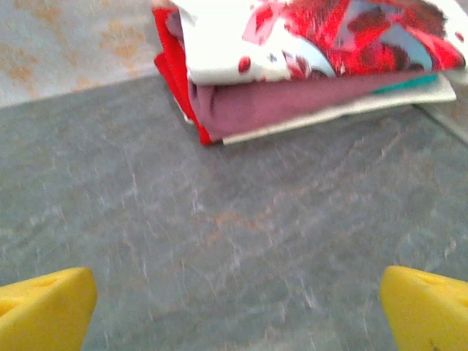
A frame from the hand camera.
The gripper-frame move from the fingertips to the cloth at column 239, row 40 is 0.1 cm right, 6.8 cm up and 16.6 cm forward.
